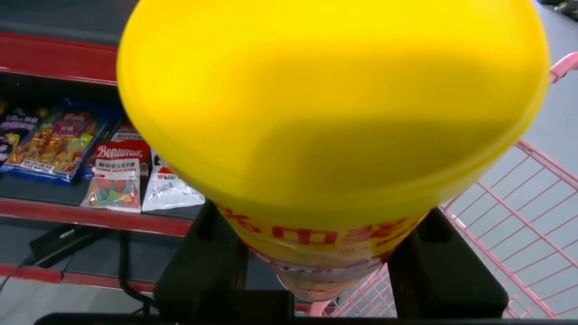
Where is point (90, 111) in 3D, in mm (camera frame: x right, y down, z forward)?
(-503, -134, 757)

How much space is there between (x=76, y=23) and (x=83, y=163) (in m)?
0.475

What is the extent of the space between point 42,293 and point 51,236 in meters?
0.191

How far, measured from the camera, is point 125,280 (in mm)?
945

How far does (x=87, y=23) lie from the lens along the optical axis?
12.24 inches

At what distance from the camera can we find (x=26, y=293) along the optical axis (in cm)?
97.0

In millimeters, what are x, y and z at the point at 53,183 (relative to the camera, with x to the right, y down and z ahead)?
(-523, 45, 663)

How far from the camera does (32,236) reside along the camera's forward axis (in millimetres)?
968

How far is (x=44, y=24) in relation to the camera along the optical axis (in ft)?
0.996

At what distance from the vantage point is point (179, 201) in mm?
649

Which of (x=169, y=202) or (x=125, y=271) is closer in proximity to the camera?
(x=169, y=202)

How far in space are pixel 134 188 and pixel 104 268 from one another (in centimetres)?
49.9

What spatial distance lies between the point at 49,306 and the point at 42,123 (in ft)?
2.066

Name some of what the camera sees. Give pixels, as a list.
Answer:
- yellow-lidded can (334, 117)
- pink cart (533, 212)

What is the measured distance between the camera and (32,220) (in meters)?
0.993

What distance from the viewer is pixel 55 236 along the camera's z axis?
966 millimetres

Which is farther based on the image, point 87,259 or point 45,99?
point 87,259
